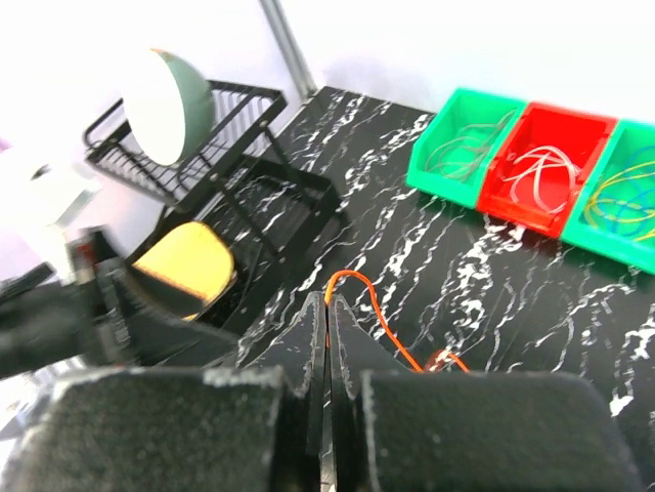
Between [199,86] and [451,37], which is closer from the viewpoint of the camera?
[199,86]

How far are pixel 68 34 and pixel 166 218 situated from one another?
31.4cm

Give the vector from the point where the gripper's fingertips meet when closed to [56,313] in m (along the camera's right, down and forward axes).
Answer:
(-0.180, 0.022, 0.112)

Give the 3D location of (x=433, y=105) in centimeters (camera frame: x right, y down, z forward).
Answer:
(19.1, -27.2, 74.9)

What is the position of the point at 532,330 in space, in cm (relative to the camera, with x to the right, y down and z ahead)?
(25.8, 10.3, 51.1)

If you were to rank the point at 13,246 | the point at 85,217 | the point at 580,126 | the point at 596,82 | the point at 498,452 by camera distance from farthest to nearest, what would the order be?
1. the point at 85,217
2. the point at 13,246
3. the point at 580,126
4. the point at 596,82
5. the point at 498,452

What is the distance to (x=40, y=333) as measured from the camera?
25.6 centimetres

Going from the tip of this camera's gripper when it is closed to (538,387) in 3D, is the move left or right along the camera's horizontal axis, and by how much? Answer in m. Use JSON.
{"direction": "right", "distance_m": 0.019}

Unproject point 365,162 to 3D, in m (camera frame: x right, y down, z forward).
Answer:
(0.064, -0.164, 0.749)

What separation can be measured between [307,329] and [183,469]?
7.8cm

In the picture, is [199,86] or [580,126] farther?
[580,126]

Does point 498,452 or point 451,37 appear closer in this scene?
point 498,452

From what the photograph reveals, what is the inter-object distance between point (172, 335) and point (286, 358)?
0.716ft

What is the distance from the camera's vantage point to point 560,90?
56.8cm

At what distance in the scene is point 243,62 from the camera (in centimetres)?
79.3

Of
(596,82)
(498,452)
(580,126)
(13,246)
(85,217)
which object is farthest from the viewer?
(85,217)

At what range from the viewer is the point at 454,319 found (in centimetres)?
54.8

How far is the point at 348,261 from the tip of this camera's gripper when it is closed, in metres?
0.498

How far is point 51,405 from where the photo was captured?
0.033 m

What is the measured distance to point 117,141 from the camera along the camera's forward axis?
2.061 feet

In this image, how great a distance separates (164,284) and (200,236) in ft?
1.142

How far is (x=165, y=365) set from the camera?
0.280m

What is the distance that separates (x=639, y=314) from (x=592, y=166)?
7.63 inches

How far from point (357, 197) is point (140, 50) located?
39.0 centimetres

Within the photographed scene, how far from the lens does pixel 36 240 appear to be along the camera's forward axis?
24.8 centimetres

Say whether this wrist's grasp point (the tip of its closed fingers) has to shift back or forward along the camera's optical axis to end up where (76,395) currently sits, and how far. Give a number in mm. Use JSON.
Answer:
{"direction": "back", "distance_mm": 116}

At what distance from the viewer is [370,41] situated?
71.5 cm
